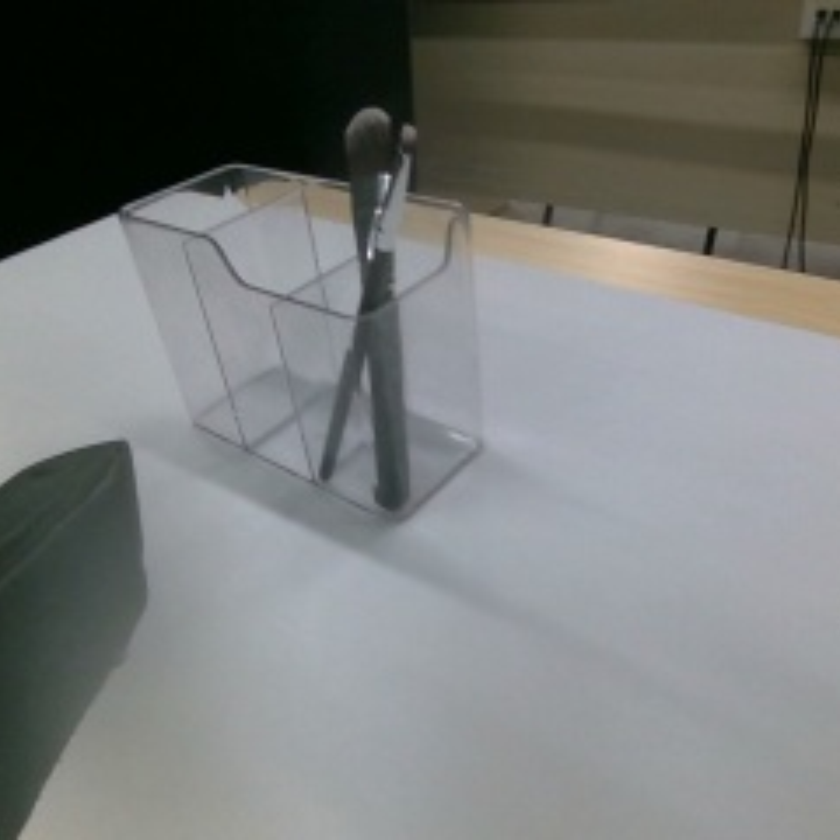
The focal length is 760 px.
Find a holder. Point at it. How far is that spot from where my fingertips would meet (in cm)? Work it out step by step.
Where the fingertips would meet: at (489, 462), depth ≈ 11.2 cm
Holder: at (330, 386), depth ≈ 25.5 cm
Forward = object depth − fingertip depth = 25.5 − 11.2 = 14.3 cm
Right of the fingertips ≈ -4.2 cm
Down from the fingertips ≈ -1.7 cm
Straight-line distance = √(forward² + right² + down²) = √(14.3² + (-4.2)² + (-1.7)²) = 15.0 cm
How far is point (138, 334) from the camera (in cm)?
42.1
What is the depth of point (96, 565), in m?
0.077
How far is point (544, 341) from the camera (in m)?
0.369
